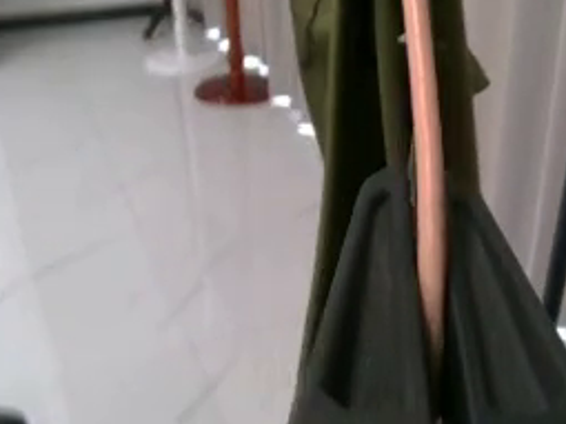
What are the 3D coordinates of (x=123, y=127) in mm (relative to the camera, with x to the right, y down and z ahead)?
(-609, -332, 2874)

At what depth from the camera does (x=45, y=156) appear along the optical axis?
2706 mm

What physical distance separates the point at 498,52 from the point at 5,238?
1539 mm

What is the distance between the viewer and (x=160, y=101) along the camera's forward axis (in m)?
3.090

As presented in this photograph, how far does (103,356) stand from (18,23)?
285.8 cm

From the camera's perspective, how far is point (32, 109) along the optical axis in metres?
3.071

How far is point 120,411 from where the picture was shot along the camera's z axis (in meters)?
1.626

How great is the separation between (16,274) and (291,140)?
108.1 cm

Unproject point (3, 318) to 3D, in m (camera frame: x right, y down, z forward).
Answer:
(-0.714, 0.274, 1.936)

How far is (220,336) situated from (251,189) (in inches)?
28.58

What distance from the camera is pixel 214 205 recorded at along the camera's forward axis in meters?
2.349

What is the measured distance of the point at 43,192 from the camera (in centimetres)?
248.3

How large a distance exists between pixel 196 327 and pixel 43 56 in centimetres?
227.0

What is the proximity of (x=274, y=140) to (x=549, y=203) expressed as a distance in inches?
51.75

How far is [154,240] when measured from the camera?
218.8cm

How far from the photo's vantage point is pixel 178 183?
248.8 centimetres

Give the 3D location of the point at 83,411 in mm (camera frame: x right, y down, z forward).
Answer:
(-434, 439, 1638)

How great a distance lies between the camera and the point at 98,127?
113.55 inches
